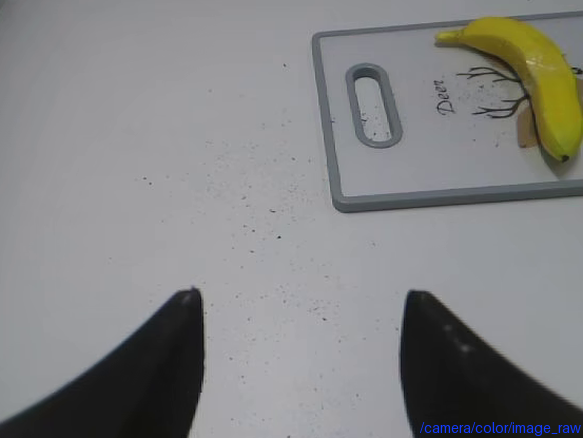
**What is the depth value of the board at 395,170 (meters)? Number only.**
0.421

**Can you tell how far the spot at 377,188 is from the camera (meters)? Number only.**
0.412

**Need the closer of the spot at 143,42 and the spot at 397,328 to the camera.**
spot at 397,328

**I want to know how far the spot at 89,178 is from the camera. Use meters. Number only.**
0.439

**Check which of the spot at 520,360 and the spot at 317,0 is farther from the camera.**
spot at 317,0

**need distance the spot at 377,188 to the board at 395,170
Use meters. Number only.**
0.024

